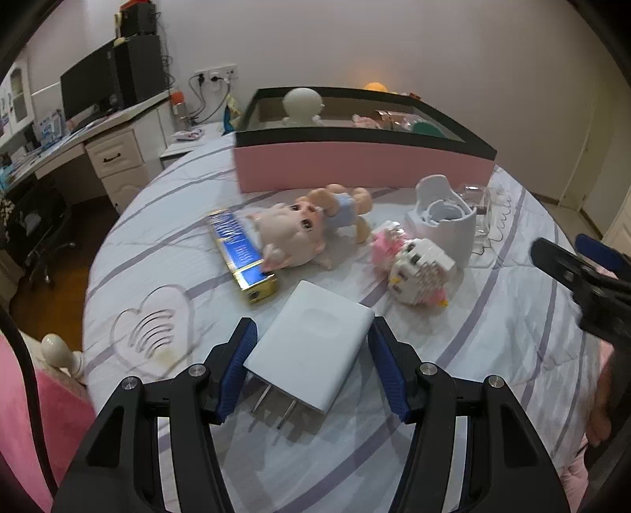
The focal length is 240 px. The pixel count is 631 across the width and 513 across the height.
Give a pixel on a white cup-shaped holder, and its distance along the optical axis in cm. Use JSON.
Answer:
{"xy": [446, 221], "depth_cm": 12.2}

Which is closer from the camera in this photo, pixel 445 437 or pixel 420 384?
pixel 445 437

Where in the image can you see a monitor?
(87, 80)

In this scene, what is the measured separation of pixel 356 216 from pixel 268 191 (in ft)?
0.306

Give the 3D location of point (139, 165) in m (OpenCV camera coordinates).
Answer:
(-0.716, -0.398, 0.780)

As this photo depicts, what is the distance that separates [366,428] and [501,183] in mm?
339

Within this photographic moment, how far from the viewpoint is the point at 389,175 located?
0.206 metres

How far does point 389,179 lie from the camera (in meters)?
0.210

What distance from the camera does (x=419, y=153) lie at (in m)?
0.189

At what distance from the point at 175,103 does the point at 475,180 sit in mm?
1327

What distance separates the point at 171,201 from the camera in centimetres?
19.3

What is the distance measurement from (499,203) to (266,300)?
26.9cm

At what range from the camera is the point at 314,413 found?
9.2 centimetres

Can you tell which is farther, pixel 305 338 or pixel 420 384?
pixel 305 338

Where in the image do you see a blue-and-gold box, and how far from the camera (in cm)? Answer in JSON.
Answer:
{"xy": [241, 256], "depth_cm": 13.7}

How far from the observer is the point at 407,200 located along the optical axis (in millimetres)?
202

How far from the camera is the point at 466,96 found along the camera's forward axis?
1.042 meters

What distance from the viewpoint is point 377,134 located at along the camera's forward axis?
177 millimetres

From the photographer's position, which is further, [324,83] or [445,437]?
[324,83]

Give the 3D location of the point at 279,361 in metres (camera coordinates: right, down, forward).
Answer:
(-0.012, 0.039, 0.088)

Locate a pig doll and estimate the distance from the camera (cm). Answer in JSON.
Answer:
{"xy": [303, 233], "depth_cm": 13.2}

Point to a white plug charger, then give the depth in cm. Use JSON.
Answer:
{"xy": [311, 351], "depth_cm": 9.0}
